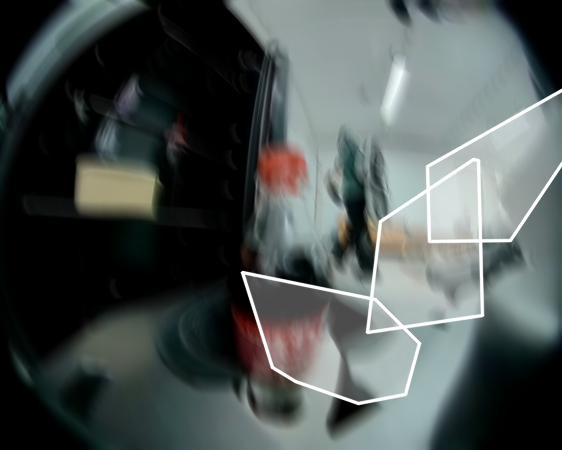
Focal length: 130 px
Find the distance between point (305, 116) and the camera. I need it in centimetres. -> 244.7
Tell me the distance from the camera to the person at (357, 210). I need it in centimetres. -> 121.5
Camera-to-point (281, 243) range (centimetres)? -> 8.9
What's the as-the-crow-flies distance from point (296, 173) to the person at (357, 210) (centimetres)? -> 135.7
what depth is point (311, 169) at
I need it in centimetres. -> 318.1
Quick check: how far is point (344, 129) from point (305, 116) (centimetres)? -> 112.0
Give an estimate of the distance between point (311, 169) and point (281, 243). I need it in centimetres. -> 347.8
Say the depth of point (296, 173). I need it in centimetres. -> 10.0
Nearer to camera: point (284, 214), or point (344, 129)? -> point (284, 214)
